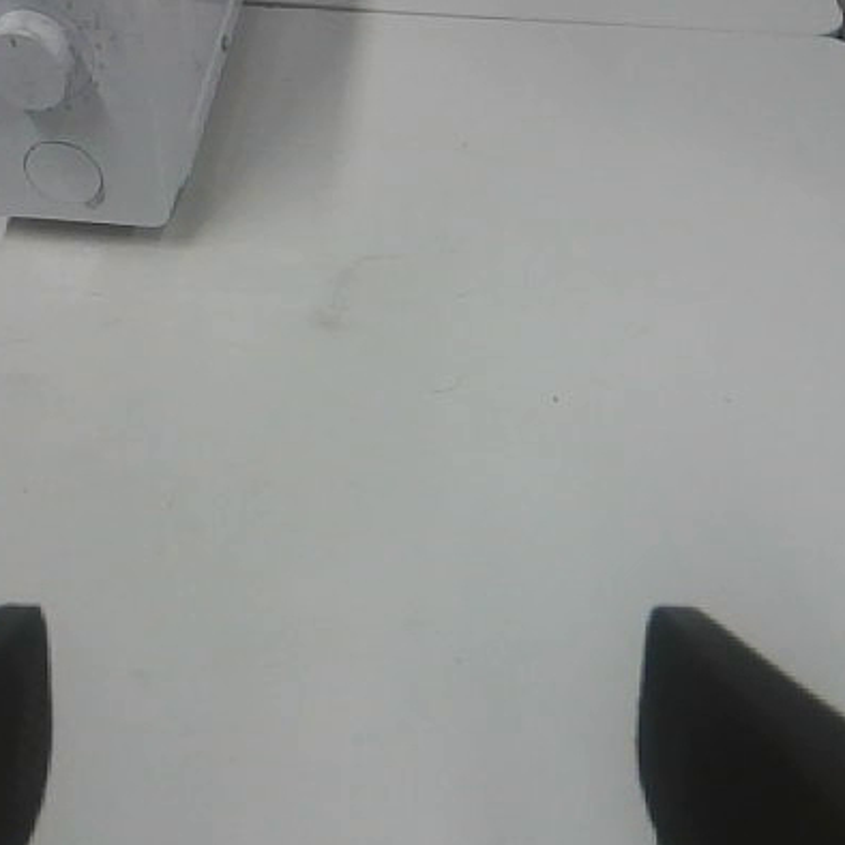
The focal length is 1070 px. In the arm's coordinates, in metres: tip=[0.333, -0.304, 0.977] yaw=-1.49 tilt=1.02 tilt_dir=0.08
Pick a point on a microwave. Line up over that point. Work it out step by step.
Microwave: at (104, 56)
Spot straight below the gripper: below the picture
Gap right in the picture ≈ -0.098 m
Gap up in the picture ≈ 0.344 m
Picture right, in the arm's axes = (cos(yaw), sin(yaw)) = (cos(-1.49), sin(-1.49)) = (0.081, -0.997)
Picture up, in the arm's axes = (-sin(yaw), cos(yaw)) = (0.997, 0.081)
Move = gap right × picture right + gap up × picture up = -0.098 × (0.081, -0.997) + 0.344 × (0.997, 0.081) = (0.335, 0.126) m
Goal = tip + move = (0.333, -0.304) + (0.335, 0.126) = (0.668, -0.178) m
Length of the move = √(0.335² + 0.126²) = 0.358 m
Already lined up (within 0.02 m)? 0.358 ≥ 0.02, so no
